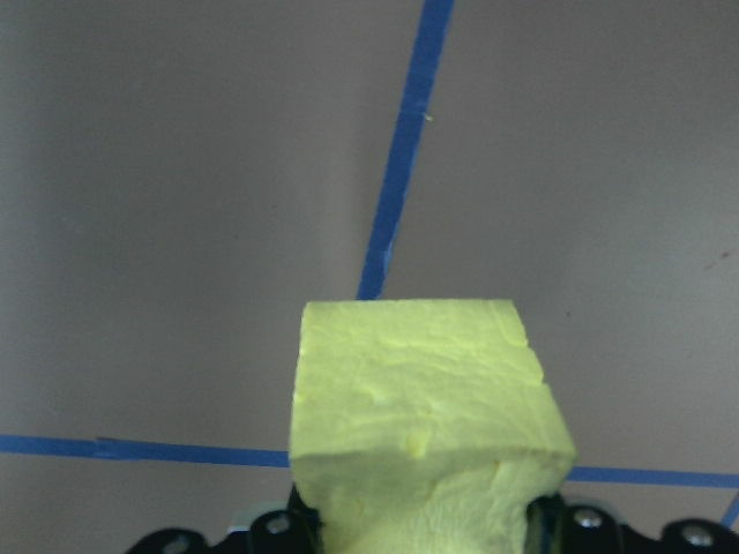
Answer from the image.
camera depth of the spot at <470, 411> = 0.12 m
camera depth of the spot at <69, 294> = 0.20 m
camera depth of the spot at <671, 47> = 0.19 m
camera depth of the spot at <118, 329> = 0.21 m
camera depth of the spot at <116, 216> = 0.19 m
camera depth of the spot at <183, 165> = 0.19 m
